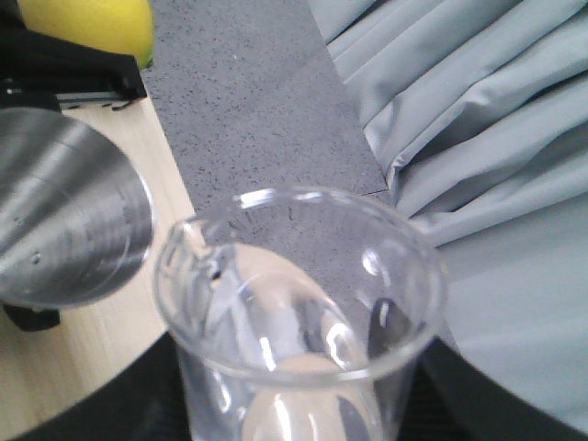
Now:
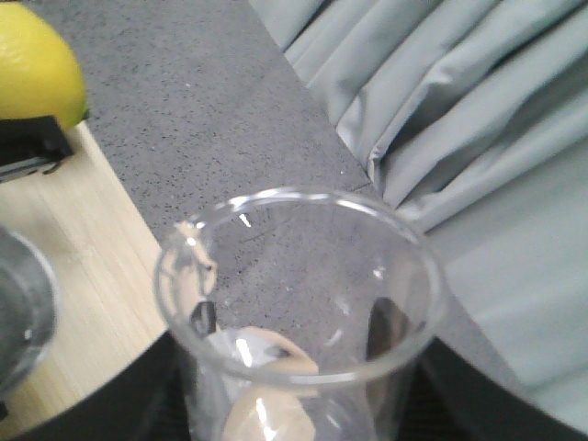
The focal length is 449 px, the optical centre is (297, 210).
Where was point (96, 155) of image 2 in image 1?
[147, 105]
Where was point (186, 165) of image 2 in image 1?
[223, 134]
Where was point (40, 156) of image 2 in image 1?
[116, 92]
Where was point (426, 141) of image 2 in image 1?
[452, 157]
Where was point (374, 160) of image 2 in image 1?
[396, 168]
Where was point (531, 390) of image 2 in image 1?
hidden
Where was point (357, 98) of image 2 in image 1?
[391, 104]
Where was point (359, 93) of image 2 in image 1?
[394, 99]
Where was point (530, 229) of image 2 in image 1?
[535, 262]
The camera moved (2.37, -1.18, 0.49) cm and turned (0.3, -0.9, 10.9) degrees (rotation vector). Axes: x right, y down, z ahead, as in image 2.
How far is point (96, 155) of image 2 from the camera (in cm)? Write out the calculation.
In image 1: (147, 105)
Lens distortion: small
With the camera's turn undone = (147, 105) rotated by (-0.3, 0.9, -10.9) degrees = (138, 137)
Disparity in x = 138 − 96 = 42 px
Pixels from centre = 138 − 297 = -159 px
Depth = (focal length × move right − pixels from centre × move ahead) ÷ disparity = (449 × 2.37 − (-159) × 0.49) ÷ 42 = (1064.13 − (-77.91)) ÷ 42 = 1142.04 ÷ 42 = 27.2 cm
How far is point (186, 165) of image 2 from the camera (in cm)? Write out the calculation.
In image 1: (223, 134)
Lens distortion: small
With the camera's turn undone = (223, 134) rotated by (-0.3, 0.9, -10.9) degrees = (217, 151)
Disparity in x = 217 − 186 = 31 px
Pixels from centre = 217 − 297 = -80 px
Depth = (focal length × move right − pixels from centre × move ahead) ÷ disparity = (449 × 2.37 − (-80) × 0.49) ÷ 31 = (1064.13 − (-39.2)) ÷ 31 = 1103.33 ÷ 31 = 35.6 cm
